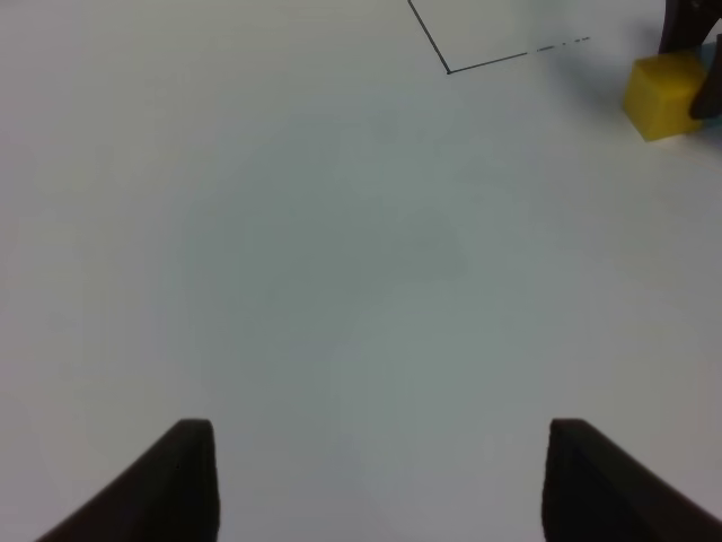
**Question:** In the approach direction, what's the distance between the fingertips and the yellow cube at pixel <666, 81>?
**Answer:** 371 mm.

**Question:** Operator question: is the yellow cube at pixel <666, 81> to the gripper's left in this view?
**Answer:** No.

